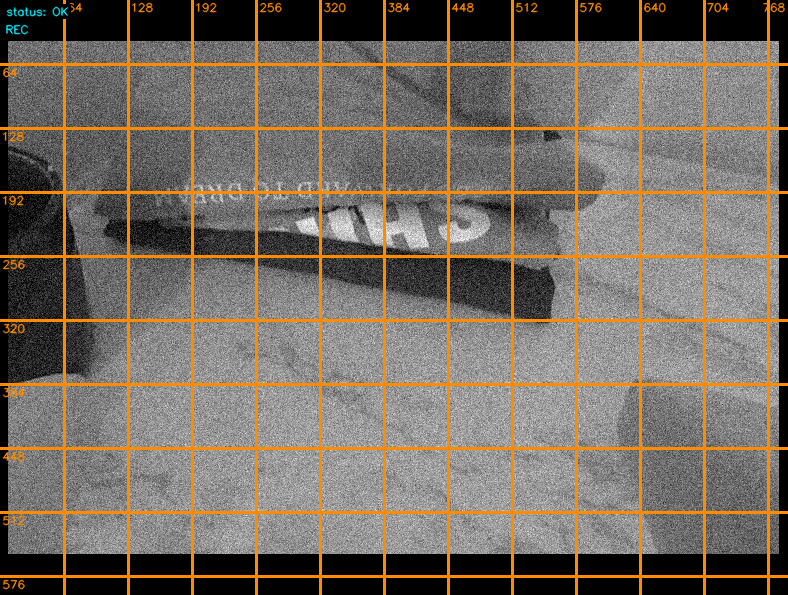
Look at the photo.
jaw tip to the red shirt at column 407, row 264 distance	185 millimetres
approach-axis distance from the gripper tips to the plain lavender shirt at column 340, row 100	255 millimetres
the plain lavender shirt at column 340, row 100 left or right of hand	Left
